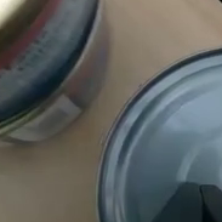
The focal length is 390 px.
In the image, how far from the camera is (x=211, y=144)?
0.100m

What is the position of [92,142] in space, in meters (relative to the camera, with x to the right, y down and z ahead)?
(-0.006, 0.011, 0.140)

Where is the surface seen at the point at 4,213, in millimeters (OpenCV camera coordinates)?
(-36, 35, 137)

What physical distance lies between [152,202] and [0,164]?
6.4 centimetres

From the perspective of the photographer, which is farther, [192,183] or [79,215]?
[79,215]

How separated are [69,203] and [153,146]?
0.047 m

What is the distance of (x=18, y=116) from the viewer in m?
0.112

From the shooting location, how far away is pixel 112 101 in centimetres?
14.3

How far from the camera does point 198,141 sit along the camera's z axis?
101mm

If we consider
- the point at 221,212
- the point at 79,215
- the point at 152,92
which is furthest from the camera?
the point at 79,215

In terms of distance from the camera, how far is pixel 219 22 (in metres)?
0.144

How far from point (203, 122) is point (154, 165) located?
1.7cm

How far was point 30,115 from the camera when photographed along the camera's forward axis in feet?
0.374

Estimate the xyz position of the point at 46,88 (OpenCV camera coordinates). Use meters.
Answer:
(-0.016, -0.006, 0.107)

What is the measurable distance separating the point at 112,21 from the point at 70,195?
2.57 inches

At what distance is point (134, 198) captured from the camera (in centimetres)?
10.0

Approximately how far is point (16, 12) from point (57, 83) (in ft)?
0.116

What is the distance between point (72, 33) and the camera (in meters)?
0.099

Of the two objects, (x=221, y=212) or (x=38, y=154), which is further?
(x=38, y=154)

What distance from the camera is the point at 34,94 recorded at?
105 millimetres

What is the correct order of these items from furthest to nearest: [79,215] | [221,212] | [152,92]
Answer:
[79,215] > [152,92] > [221,212]

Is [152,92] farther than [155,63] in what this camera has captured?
No
